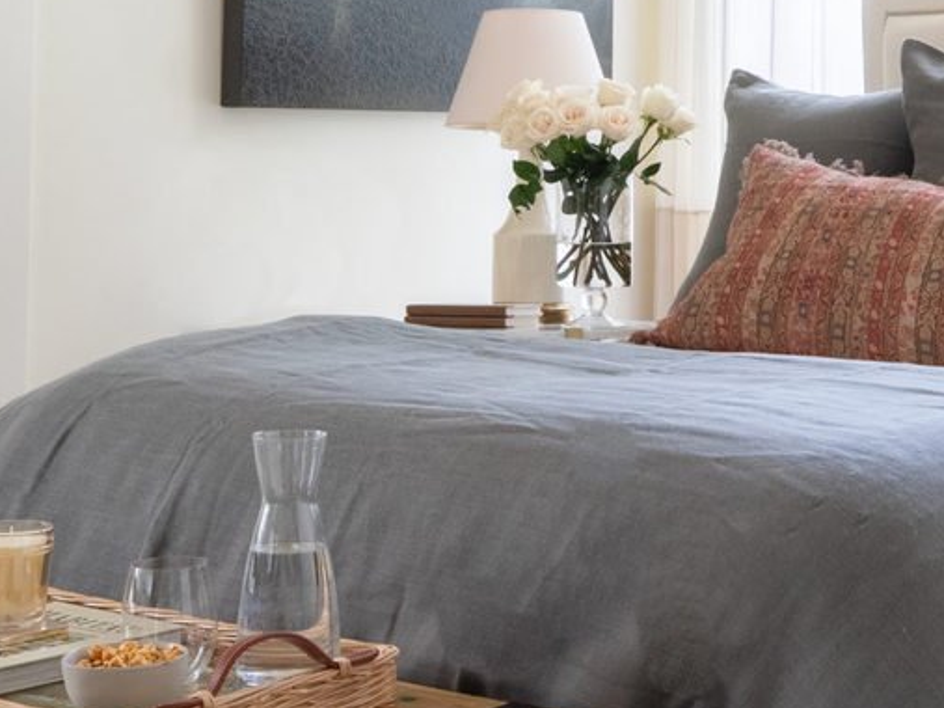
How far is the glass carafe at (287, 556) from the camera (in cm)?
182.5
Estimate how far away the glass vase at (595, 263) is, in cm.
373.0
